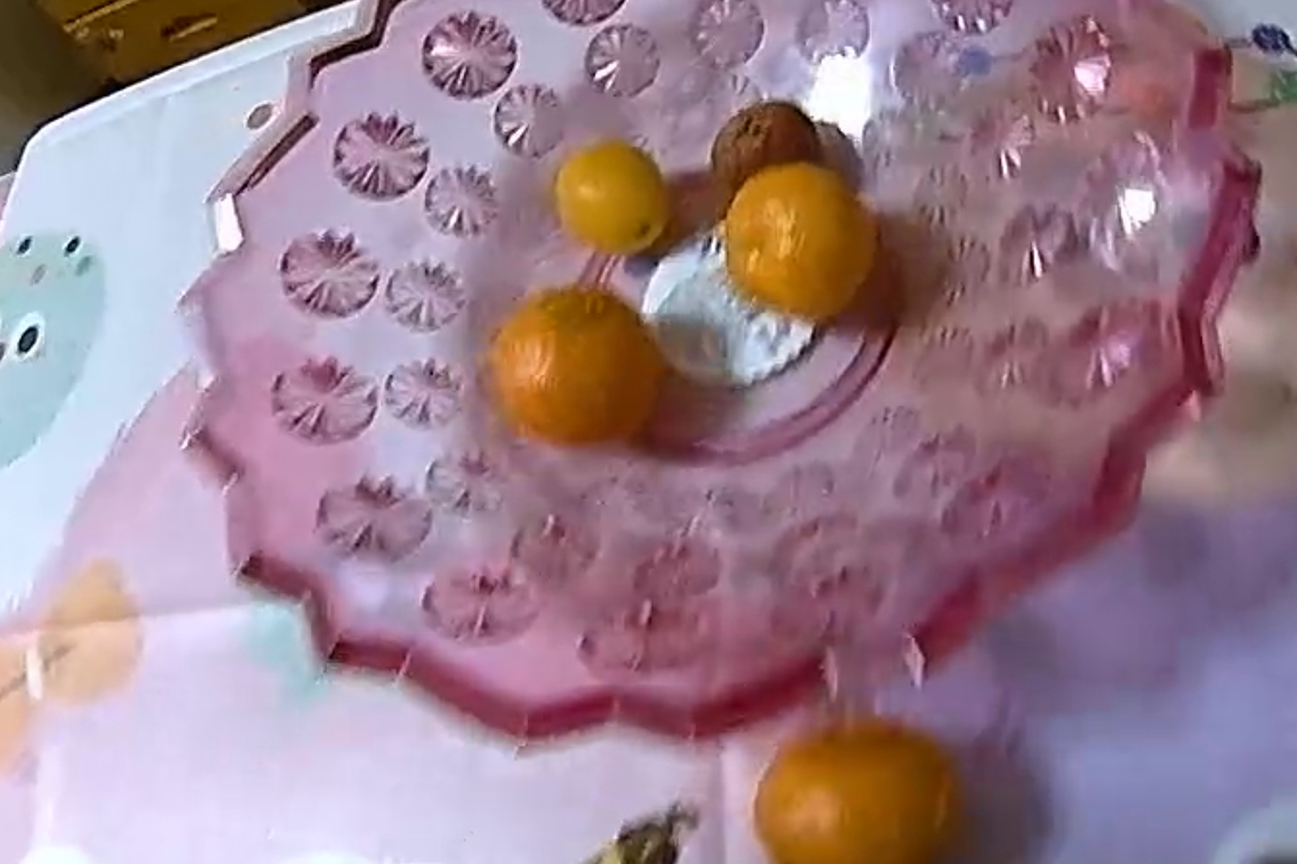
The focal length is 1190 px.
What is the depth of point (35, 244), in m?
0.458
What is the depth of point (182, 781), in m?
0.349
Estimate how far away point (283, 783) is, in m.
0.337
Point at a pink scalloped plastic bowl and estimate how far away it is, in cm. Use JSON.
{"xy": [988, 51], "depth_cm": 29.8}
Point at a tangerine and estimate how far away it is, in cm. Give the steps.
Position in the image: (569, 366)
Opposite edges: (488, 366), (662, 366)
Span in pixels = 662 - 488 = 174 px
Physical span ≈ 4.6 cm
Depth = focal length × physical span / span in pixels = 1190 × 4.6 / 174 = 31.5 cm
